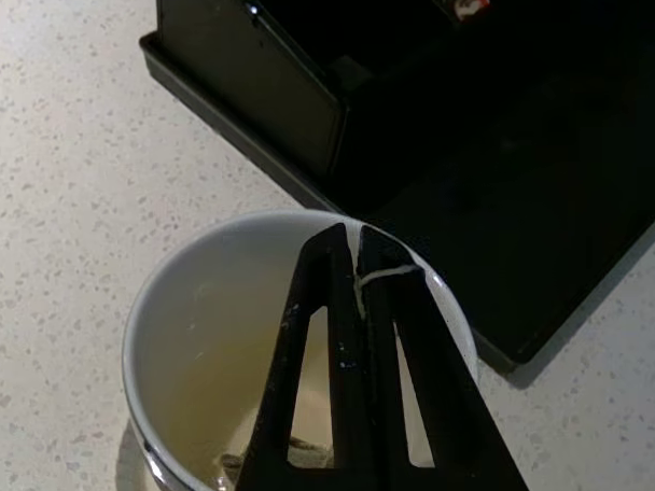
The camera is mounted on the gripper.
Q: From the camera's point of view, is the spot at pixel [205, 280] or the spot at pixel [198, 90] farther away?
A: the spot at pixel [198, 90]
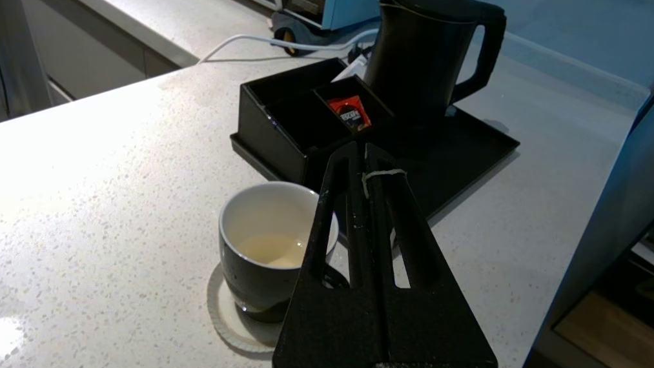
Q: From the camera's point of view, is the spot at pixel [576, 333] or the spot at pixel [529, 12] farther away?
A: the spot at pixel [576, 333]
